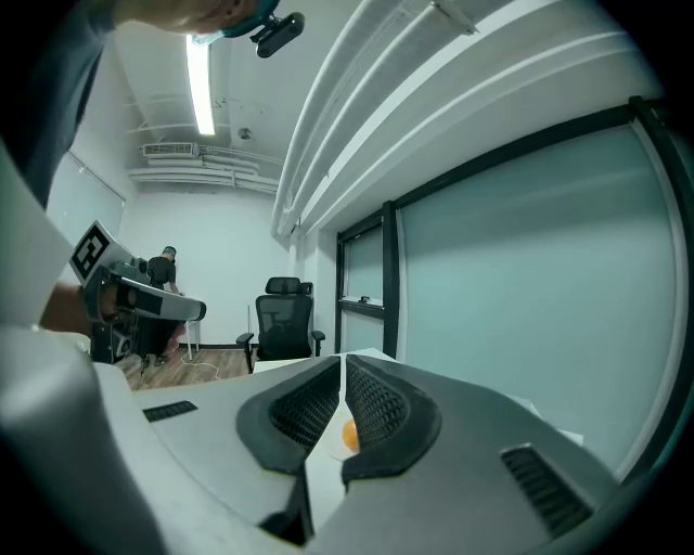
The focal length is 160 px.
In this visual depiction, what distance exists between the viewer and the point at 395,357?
3.907ft

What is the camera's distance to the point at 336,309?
2.045m

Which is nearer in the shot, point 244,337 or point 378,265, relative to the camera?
point 244,337

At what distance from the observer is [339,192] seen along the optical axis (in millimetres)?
1483

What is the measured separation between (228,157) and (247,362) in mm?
2930

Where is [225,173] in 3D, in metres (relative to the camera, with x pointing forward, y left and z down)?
(1.924, 1.857, -1.542)

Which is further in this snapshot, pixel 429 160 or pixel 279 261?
pixel 279 261

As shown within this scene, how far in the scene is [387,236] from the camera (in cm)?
126.4

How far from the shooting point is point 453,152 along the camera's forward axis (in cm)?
65.0

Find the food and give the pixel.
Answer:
[350, 435]

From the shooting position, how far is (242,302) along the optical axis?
95.75 inches

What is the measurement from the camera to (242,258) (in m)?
2.473

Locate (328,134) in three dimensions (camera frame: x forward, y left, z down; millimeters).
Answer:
(849, 119, -887)

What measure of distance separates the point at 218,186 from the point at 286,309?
2666mm

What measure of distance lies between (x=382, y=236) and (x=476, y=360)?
1.179 m

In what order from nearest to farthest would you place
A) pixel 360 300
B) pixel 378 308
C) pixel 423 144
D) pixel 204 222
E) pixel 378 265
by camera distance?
pixel 423 144 → pixel 378 308 → pixel 378 265 → pixel 360 300 → pixel 204 222

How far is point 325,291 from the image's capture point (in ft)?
6.550

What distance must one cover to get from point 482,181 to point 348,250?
5.057ft
